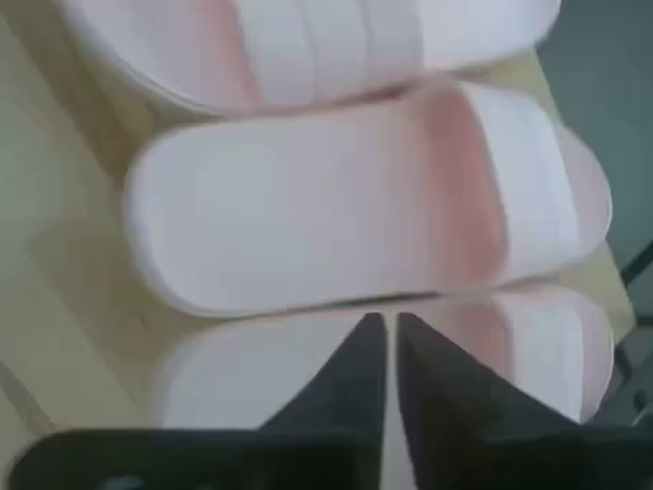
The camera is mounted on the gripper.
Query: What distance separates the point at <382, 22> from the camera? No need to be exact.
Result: 18 cm
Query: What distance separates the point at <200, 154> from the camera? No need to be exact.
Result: 18 cm
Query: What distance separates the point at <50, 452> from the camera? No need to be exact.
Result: 4 cm
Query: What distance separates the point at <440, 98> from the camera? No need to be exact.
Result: 20 cm
